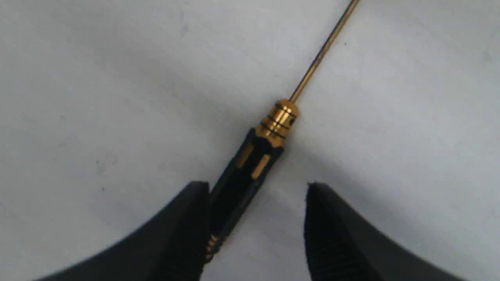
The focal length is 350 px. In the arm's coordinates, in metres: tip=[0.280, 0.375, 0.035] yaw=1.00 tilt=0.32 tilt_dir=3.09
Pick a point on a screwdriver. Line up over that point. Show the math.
Screwdriver: pixel (250, 171)
Going straight down, the gripper lands at: (272, 175)
Error right in the image ~ -0.009 m
Error up in the image ~ 0.004 m
Image right, in the arm's axes = (cos(yaw), sin(yaw)) = (cos(1.00), sin(1.00)) = (0.540, 0.841)
Image up, in the arm's axes = (-sin(yaw), cos(yaw)) = (-0.841, 0.540)
Move = error right * image right + error up * image up = -0.009 * (0.540, 0.841) + 0.004 * (-0.841, 0.540) = (-0.008, -0.005) m
New position = tip + move = (0.280, 0.375) + (-0.008, -0.005) = (0.272, 0.370) m
Distance to move = sqrt((-0.008)**2 + (-0.005)**2) = 0.009 m
Lined up before moving (within 0.02 m)? 0.009 < 0.02, so yes
